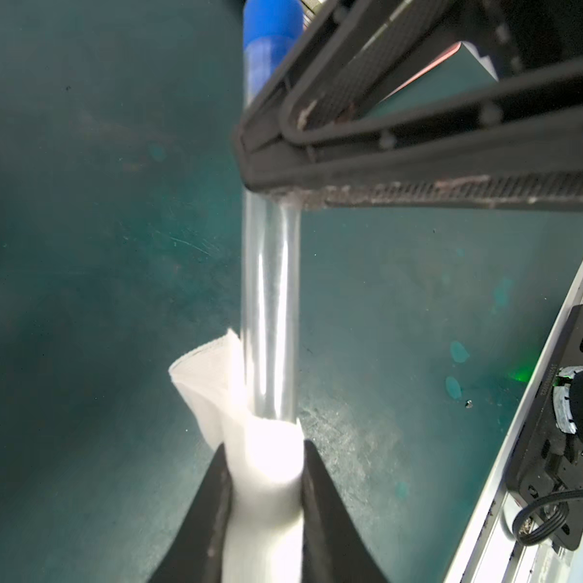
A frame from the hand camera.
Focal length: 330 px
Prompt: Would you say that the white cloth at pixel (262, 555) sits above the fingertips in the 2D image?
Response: No

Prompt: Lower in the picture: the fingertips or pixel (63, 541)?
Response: Pixel (63, 541)

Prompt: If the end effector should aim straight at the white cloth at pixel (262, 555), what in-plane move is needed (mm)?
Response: Left: 1 mm, then down: 5 mm

